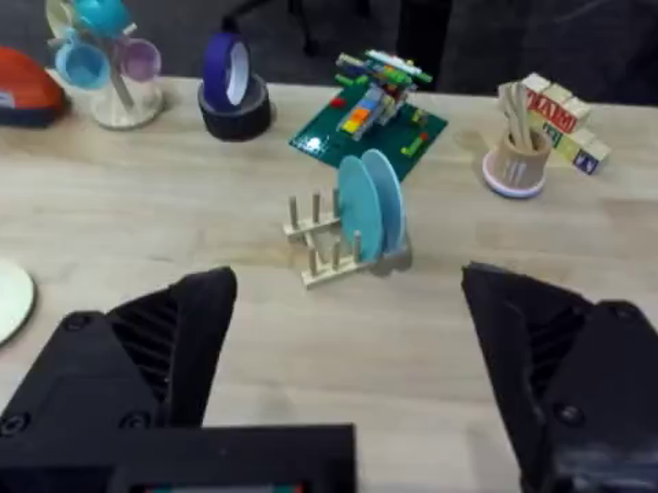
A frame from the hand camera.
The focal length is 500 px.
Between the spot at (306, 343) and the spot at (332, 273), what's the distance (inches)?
3.2 inches
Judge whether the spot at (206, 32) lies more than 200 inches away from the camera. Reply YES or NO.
NO
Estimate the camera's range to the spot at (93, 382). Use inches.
4.9 inches
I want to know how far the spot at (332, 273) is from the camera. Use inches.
21.8 inches
